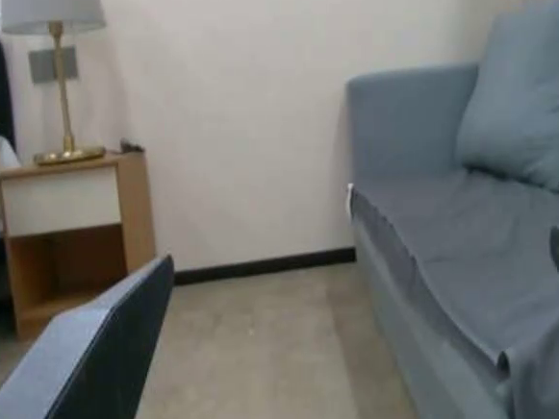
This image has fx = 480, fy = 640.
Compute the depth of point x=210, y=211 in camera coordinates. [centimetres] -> 198.5 centimetres from the camera.
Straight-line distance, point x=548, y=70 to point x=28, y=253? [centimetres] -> 173.8 centimetres
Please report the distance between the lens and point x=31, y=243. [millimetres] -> The depth is 1778 millimetres.
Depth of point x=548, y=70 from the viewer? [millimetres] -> About 1202 millimetres from the camera.
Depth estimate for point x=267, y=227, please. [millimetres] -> 1991 millimetres, roughly.
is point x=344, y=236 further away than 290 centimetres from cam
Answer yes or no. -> No
